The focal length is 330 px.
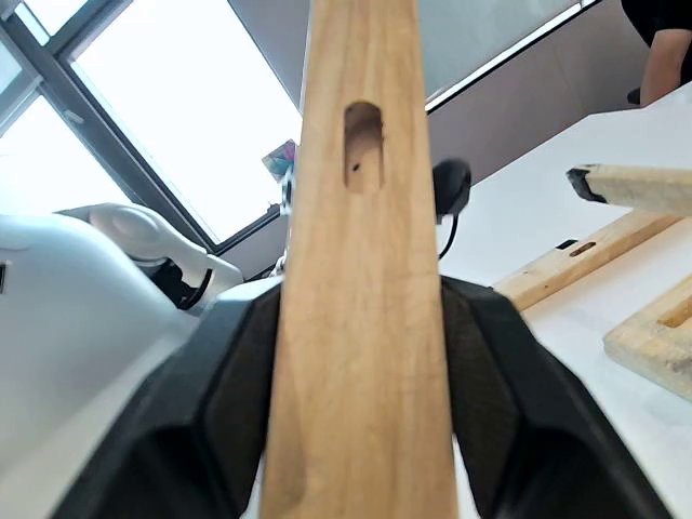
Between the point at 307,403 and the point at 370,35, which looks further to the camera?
the point at 370,35

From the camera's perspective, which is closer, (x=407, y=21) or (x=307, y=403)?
(x=307, y=403)

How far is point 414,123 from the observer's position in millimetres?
98

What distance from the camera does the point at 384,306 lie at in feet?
0.27

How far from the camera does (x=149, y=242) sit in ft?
0.90

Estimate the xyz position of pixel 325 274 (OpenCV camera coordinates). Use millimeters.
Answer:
(-6, 0, 84)

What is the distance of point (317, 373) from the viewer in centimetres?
7.5

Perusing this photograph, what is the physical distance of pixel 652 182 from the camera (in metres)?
0.17

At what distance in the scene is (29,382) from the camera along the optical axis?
145 millimetres

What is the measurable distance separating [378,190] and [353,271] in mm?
25

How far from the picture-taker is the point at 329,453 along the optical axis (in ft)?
0.23

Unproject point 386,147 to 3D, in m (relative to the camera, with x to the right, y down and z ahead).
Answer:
(0.011, -0.037, 0.095)

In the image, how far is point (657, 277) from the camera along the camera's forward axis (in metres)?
0.29

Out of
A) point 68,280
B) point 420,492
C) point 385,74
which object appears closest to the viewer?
point 420,492

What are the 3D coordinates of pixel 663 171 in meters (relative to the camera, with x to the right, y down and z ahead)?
(0.158, -0.052, 0.163)

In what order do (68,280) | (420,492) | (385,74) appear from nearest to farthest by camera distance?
(420,492) → (385,74) → (68,280)

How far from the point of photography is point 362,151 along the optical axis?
9.9cm

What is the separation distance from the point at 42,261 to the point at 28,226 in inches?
0.94

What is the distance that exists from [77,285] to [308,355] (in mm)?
166

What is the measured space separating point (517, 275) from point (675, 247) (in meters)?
0.14

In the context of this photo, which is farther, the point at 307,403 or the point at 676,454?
the point at 676,454

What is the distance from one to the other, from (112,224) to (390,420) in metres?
0.28
